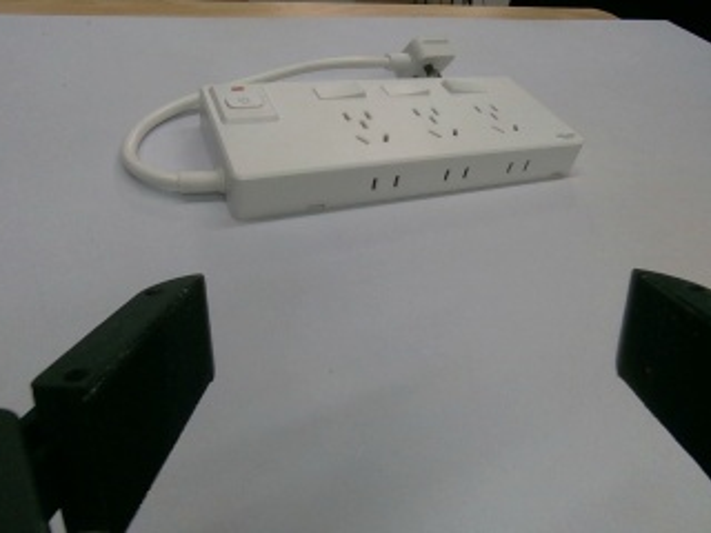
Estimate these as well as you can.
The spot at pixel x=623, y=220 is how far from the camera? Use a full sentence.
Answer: The image puts the spot at pixel x=623, y=220 at a depth of 11.1 inches.
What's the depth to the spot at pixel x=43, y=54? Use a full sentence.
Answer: The camera is separated from the spot at pixel x=43, y=54 by 12.2 inches.
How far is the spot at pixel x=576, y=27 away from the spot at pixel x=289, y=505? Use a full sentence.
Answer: From the spot at pixel x=576, y=27 to the spot at pixel x=289, y=505 it is 23.1 inches.
